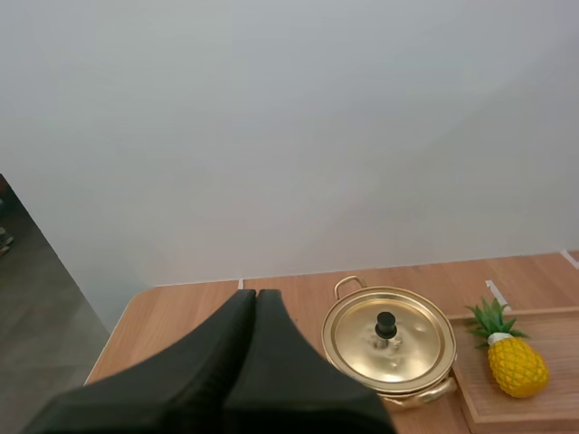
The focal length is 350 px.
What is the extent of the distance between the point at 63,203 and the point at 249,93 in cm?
37.7

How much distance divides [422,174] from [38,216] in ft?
2.168

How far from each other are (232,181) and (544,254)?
0.590 metres

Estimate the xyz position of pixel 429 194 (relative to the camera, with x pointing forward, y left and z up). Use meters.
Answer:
(0.595, -0.226, 0.036)

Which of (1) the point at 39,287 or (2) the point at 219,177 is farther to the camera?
(1) the point at 39,287

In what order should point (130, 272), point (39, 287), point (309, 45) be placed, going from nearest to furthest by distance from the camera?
1. point (309, 45)
2. point (130, 272)
3. point (39, 287)

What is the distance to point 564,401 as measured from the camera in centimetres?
42.4

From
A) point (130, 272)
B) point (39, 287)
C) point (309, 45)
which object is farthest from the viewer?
point (39, 287)

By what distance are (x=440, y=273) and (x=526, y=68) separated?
0.357 meters

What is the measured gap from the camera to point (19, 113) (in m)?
0.513

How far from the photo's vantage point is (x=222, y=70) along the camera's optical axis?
48.7cm

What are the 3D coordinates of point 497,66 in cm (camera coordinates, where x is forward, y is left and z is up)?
(48.8, -28.2, 21.0)

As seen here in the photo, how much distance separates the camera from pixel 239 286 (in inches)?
26.92

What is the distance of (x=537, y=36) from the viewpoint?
46.9 centimetres

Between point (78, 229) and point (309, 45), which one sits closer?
point (309, 45)

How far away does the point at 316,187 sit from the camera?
587 millimetres

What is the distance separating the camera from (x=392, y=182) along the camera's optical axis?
583mm

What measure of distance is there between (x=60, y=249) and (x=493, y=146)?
776 millimetres

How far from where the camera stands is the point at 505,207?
60.8 cm

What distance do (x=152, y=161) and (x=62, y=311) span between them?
1.502 m

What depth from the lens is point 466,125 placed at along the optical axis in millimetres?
533

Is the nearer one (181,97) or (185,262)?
(181,97)

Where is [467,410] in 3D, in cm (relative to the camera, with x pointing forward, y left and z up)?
(42.0, -20.7, -23.4)
